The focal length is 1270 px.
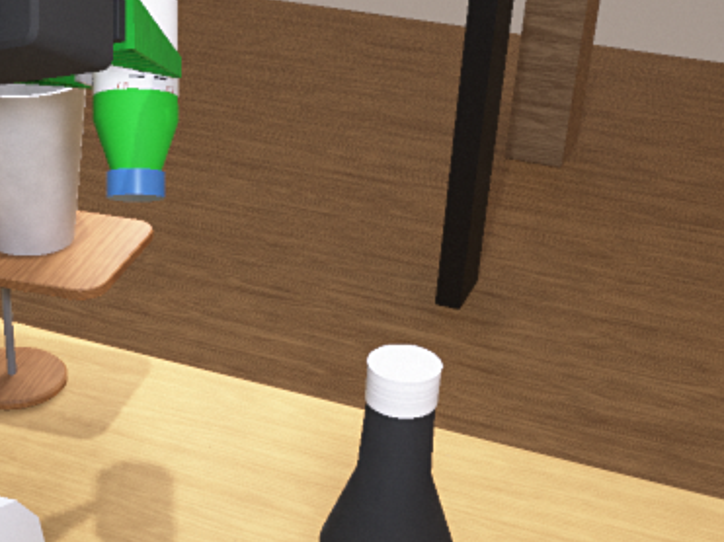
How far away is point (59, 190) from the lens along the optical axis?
0.818 metres

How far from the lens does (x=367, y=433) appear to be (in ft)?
1.716

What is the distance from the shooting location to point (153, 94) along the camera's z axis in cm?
63.2

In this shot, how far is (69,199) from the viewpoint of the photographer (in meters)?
0.830

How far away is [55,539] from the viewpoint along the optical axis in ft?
2.471

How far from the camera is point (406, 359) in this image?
1.703 ft

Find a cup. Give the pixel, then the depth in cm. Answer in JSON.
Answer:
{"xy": [26, 162], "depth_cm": 79.4}

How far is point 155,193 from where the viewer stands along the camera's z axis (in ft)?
2.090
